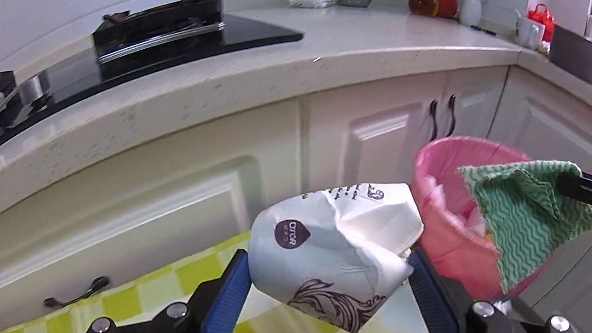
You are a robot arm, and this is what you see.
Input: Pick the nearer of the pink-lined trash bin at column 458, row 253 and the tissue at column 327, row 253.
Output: The tissue.
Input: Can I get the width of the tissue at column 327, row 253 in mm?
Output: Around 66 millimeters.
